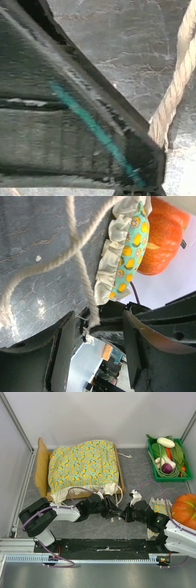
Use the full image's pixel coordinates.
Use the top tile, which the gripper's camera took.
Question: camera distance: point [60, 190] less than point [105, 168]?
Answer: No

Question: Which has the lower depth value, point [87, 156] or point [141, 89]? Answer in a sentence.
Answer: Between point [87, 156] and point [141, 89], the lens is nearest to point [87, 156].

Question: Please report the distance between the lens and point [90, 135]. (Unit: cm) No need to be exact. Answer in a sentence.
Answer: Point [90, 135] lies at roughly 12 cm from the camera.

